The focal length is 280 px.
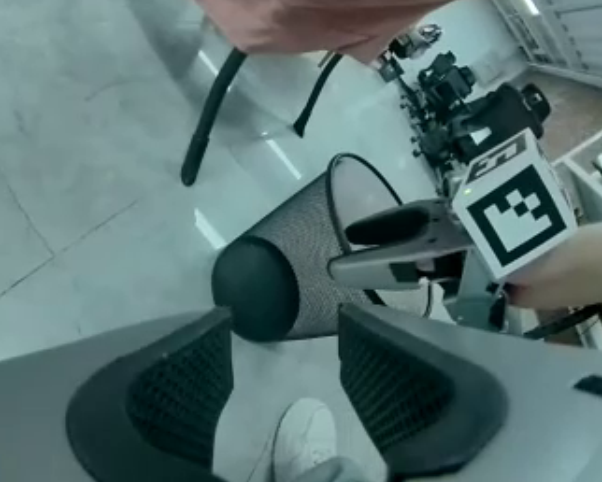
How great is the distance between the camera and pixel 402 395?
0.074 metres

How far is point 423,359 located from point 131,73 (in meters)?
0.635

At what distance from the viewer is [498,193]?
15.9cm

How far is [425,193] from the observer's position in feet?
6.465

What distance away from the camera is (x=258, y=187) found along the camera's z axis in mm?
617

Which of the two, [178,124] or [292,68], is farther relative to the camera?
[292,68]

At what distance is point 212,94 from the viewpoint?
1.284ft

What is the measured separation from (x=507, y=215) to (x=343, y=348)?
13.8cm

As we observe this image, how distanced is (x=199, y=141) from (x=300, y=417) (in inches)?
19.86

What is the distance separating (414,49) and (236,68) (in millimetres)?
4787

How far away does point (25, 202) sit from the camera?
0.265 m

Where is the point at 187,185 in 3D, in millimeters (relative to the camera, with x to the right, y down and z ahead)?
(-201, -93, 471)

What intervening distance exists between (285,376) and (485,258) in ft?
1.345

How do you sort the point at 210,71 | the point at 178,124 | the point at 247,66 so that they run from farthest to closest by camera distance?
the point at 247,66, the point at 210,71, the point at 178,124

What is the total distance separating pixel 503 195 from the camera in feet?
0.517

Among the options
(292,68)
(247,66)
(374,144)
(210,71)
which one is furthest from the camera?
(374,144)

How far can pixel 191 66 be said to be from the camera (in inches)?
23.04

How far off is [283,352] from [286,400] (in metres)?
0.083

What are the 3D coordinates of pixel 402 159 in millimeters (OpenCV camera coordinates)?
(740, -563, 1907)

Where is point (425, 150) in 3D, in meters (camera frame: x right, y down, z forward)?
(1.249, -0.858, 2.575)

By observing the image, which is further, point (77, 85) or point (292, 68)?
point (292, 68)

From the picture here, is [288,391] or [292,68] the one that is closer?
[288,391]

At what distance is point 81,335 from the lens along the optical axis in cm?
28.5
